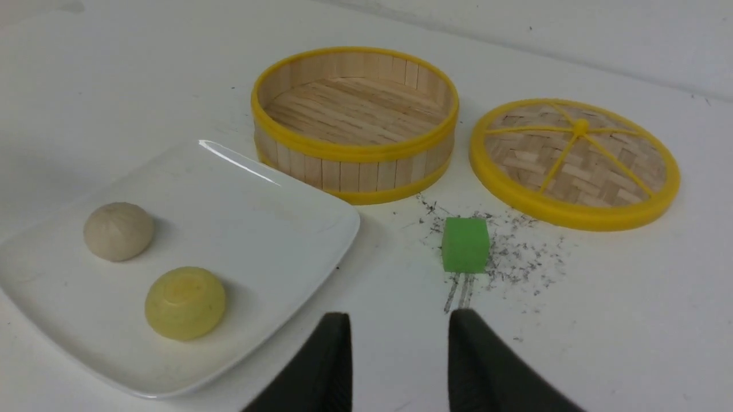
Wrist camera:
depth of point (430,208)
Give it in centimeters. 46.8 cm or so.
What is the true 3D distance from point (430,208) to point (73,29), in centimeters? roughly 61.7 cm
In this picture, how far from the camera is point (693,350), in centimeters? Point (693,350) sits about 9.2 cm away.
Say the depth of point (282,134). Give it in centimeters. I'd estimate 45.4 cm.
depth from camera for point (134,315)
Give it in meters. Roughly 0.371 m.
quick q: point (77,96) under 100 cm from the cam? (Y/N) Y
